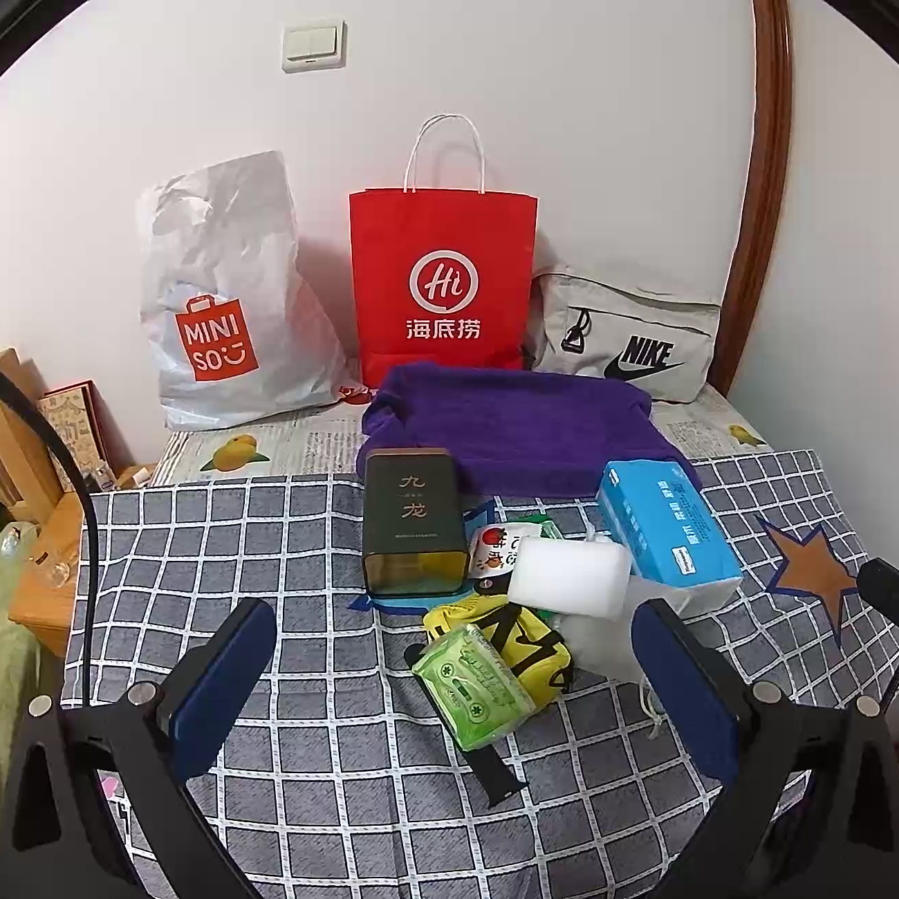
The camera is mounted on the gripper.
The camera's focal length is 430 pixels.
The actual distance between the white foam block near (559,575) and the purple towel near (517,432) is close to 26.8 cm.
The real-world width of the white foam block near (559,575) is close to 5.0 cm.
The estimated depth of the white Miniso bag near (245,344) from the camera is 41.4 cm.
